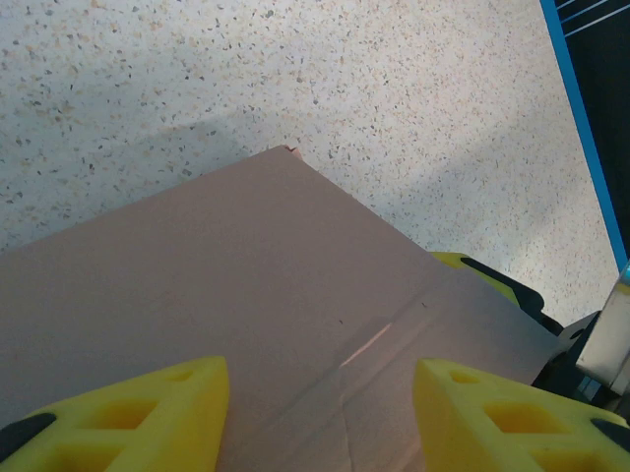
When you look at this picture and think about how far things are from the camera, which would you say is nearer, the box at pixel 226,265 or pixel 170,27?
The nearer one is the box at pixel 226,265.
